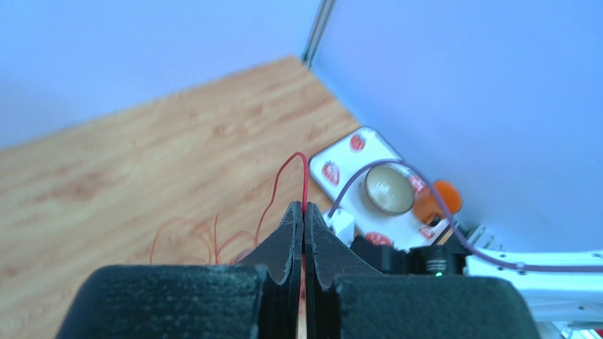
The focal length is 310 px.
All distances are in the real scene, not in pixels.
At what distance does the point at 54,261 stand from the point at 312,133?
60.0cm

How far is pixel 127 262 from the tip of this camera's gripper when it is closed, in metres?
0.53

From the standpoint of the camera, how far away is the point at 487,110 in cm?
69.4

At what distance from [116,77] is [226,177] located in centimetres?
30.3

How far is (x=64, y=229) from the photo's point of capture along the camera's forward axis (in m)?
0.54

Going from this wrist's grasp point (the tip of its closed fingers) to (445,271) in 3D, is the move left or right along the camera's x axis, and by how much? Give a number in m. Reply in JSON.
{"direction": "right", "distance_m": 0.185}

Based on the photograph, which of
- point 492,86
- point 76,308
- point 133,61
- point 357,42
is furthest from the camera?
point 357,42

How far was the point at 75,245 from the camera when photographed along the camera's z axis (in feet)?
1.75

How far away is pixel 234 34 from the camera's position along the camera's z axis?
2.438 ft

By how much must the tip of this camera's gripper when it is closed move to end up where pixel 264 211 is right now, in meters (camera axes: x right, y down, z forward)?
(-0.089, 0.067, 0.523)

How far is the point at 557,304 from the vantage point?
0.38 meters

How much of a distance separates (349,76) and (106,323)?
3.178ft

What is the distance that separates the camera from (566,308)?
38.0cm

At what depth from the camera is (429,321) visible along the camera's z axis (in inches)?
1.17

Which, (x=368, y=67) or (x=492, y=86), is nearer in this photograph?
(x=492, y=86)

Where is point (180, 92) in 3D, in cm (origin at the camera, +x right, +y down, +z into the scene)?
(-31.7, -20.4, 77.1)

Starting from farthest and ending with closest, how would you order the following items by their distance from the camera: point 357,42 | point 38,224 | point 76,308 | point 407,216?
point 357,42 > point 407,216 > point 38,224 > point 76,308

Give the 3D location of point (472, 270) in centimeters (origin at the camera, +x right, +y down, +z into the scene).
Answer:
(21.2, 12.5, 38.6)

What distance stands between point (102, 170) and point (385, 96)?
2.375 ft

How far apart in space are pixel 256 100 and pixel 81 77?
1.276 ft

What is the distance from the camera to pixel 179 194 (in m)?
0.64

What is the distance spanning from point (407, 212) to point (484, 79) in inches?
13.79

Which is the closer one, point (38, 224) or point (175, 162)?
point (38, 224)

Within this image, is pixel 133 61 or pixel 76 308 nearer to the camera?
pixel 76 308

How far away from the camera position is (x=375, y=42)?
0.82 metres

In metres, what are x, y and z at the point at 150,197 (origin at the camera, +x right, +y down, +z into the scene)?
(-0.314, 0.051, 0.616)

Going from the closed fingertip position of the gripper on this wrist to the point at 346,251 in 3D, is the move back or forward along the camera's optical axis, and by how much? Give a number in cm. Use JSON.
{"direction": "back", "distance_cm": 6.3}
